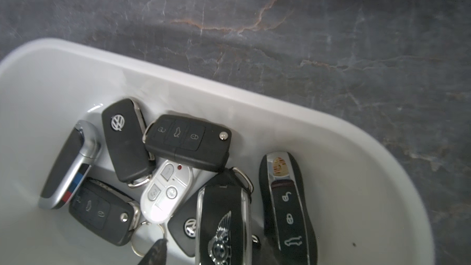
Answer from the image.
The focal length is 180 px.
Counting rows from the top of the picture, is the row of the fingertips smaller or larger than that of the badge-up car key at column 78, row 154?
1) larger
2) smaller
1
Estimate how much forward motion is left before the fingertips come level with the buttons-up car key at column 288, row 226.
16 millimeters.
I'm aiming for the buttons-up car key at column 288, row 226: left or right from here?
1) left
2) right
2
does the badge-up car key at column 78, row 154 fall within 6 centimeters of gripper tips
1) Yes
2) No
2
